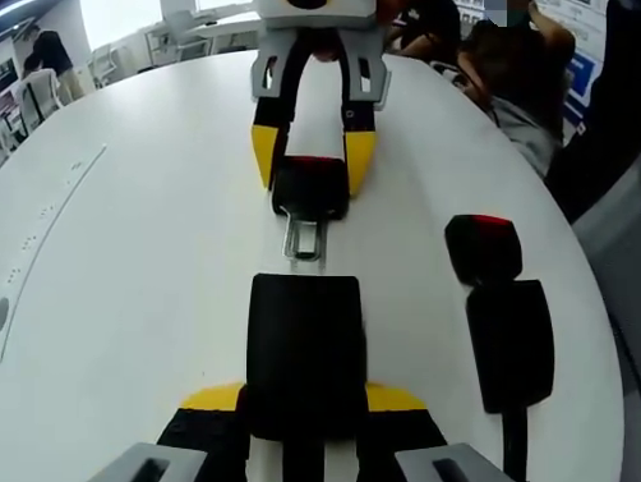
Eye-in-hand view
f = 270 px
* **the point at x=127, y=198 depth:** 0.196 meters.
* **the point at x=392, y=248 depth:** 0.174 meters.
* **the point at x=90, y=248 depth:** 0.161 meters.
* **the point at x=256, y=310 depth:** 0.109 meters.
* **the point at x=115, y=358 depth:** 0.115 meters.
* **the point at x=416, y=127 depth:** 0.288 meters.
